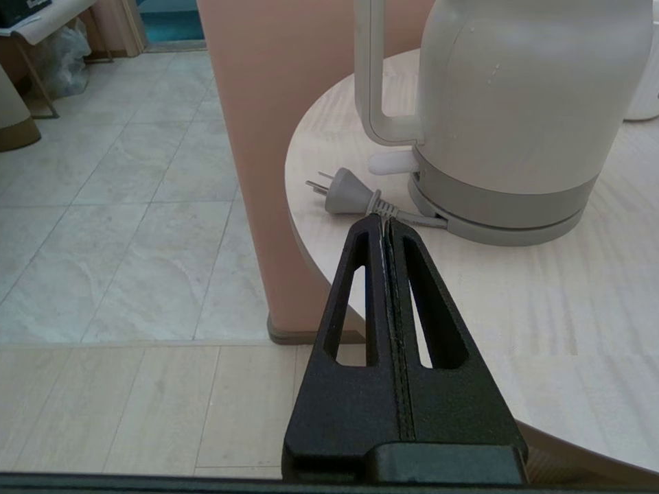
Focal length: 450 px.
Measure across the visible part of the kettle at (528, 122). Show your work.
True span ≈ 16.4 cm
Endpoints: (362, 122), (621, 122)
Span in the image = 621 - 362 = 259 px
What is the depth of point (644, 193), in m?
0.371
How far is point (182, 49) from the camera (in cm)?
254.5
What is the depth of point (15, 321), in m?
1.232
